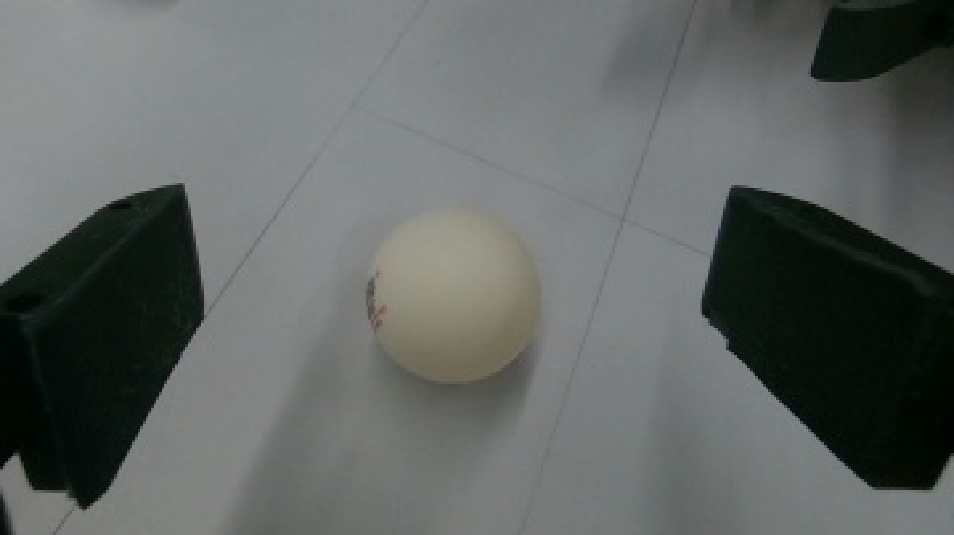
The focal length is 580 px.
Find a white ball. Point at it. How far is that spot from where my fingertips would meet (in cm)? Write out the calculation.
Where the fingertips would meet: pixel (440, 237), depth ≈ 10.8 cm
White ball: pixel (451, 292), depth ≈ 11.8 cm
Ahead = object depth - fingertip depth = 11.8 - 10.8 = 1.0 cm
Right of the fingertips ≈ 0.3 cm
Down from the fingertips ≈ 1.1 cm
Distance = √(ahead² + right² + down²) = √(1.0² + 0.3² + 1.1²) = 1.5 cm
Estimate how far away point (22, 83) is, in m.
0.18
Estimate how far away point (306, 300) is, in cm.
15.2
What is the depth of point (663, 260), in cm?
16.9
